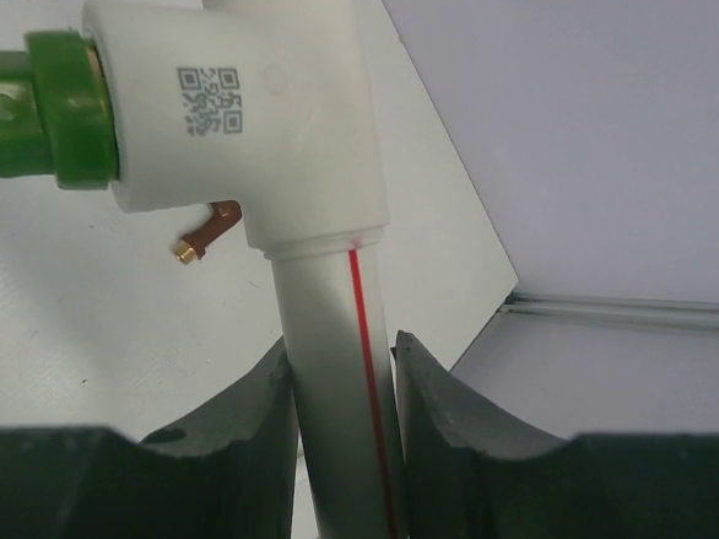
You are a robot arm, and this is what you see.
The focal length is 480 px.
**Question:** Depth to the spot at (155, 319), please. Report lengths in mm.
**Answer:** 444 mm.

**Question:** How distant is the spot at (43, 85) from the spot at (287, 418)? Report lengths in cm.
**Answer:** 8.2 cm.

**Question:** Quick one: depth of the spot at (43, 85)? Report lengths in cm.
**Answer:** 8.3 cm.

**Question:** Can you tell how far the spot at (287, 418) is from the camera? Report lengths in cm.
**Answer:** 11.1 cm.

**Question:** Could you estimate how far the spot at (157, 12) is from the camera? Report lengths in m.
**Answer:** 0.091 m.

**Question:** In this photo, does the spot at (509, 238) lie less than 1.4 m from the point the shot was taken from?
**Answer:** Yes.

